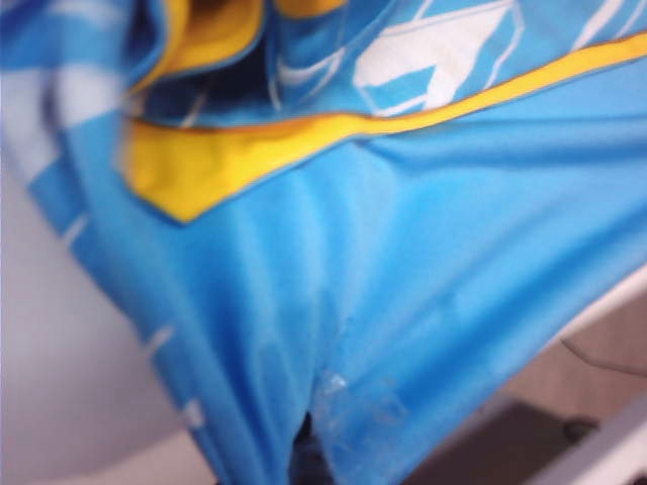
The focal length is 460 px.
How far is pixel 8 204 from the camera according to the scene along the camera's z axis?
11.5 centimetres

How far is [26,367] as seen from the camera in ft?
0.411

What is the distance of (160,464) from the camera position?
150 mm

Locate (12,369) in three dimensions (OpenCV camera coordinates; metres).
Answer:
(-0.086, 0.034, 0.123)

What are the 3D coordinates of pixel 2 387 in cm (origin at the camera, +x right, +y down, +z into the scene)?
(-8.8, 3.9, 12.3)

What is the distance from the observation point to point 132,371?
0.140 meters

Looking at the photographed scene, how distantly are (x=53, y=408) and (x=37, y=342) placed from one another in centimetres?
2.1

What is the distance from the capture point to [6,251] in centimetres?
11.7

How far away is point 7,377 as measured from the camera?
12.3 centimetres

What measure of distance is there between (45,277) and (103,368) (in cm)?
3.2

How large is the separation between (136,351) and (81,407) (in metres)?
0.022

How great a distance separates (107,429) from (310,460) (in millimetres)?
89

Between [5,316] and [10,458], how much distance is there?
0.138ft

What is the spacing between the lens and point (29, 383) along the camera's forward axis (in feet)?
0.415

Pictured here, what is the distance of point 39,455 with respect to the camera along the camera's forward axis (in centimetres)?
13.1

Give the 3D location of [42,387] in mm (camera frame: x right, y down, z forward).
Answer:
(-81, 40, 128)

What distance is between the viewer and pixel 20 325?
0.401 ft
